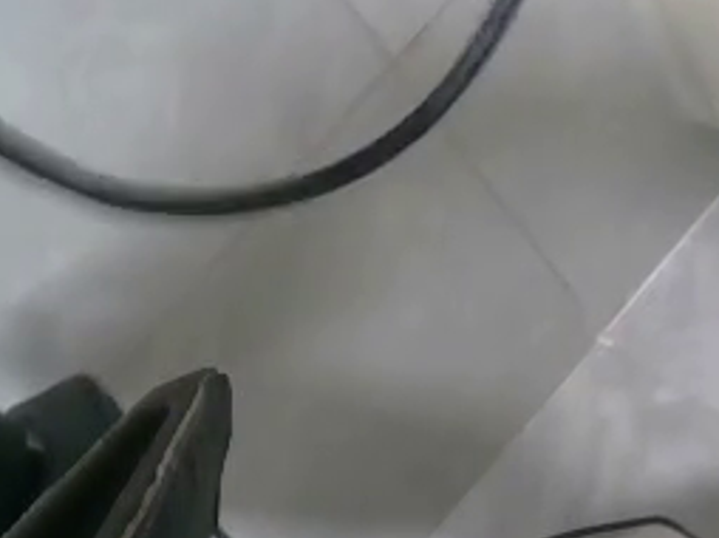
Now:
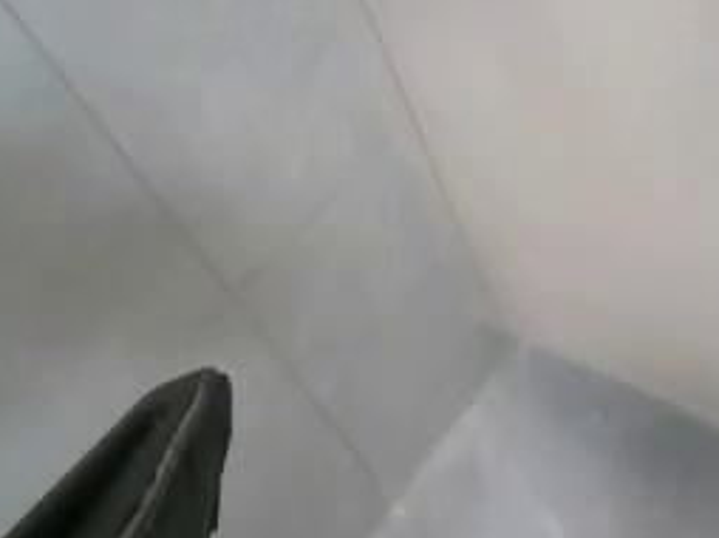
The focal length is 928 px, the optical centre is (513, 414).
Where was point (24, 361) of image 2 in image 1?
[195, 102]
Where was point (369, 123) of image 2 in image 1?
out of view
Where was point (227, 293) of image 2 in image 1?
[404, 51]
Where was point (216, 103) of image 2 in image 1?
out of view
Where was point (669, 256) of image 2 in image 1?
out of view
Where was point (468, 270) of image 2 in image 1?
[680, 53]
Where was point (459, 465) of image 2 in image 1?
[674, 289]
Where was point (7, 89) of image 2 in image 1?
out of view
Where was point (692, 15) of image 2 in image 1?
out of view
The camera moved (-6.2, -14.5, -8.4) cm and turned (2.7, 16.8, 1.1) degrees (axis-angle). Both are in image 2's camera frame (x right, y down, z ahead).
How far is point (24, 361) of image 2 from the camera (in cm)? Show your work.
Same point in image 1: (195, 102)
Lens distortion: small
Without the rotation = (195, 102) rotated by (-2.7, -16.8, -1.1) degrees = (-152, 113)
Parallax in y = 113 − 361 = -248 px
Pixels from centre = 113 − 414 = -301 px
Depth = (focal length × move down − pixels from centre × move ahead) / parallax = (928 × (-14.5) − (-301) × (-8.4)) / (-248) = (-13456 − 2528.4) / (-248) = -15984.4 / (-248) = 64.5 cm
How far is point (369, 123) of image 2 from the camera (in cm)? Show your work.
Same point in image 1: out of view, so can't triangulate
Depth ≈ 79.7 cm
